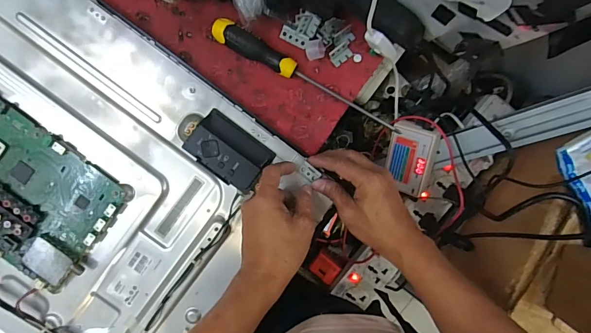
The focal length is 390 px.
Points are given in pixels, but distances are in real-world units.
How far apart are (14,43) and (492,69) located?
0.733m

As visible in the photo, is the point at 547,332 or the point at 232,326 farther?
the point at 547,332

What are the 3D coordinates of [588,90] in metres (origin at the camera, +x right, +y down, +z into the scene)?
(0.327, -0.085, 0.436)

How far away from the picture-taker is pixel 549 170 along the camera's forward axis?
46.9 cm

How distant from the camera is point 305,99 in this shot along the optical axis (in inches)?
18.55

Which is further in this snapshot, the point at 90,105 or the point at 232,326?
the point at 90,105

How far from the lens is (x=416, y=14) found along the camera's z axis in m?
0.411

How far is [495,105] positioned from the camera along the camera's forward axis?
566mm

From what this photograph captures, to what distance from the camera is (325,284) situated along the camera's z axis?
61.9 centimetres

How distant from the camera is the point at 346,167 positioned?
42.1cm

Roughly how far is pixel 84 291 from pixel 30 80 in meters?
0.259

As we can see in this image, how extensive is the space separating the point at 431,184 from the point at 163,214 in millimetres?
379

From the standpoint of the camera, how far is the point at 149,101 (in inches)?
17.84

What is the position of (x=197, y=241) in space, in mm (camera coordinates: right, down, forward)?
(-117, 90, 466)

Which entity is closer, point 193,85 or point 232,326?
point 232,326

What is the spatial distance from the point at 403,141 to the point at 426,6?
19.4 centimetres

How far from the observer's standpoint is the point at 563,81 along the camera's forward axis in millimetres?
606

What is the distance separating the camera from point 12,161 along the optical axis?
453mm

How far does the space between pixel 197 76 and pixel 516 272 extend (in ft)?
1.401

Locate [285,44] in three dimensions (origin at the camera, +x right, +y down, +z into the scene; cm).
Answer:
(-1.2, -14.5, 46.6)

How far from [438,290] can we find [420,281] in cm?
1.9
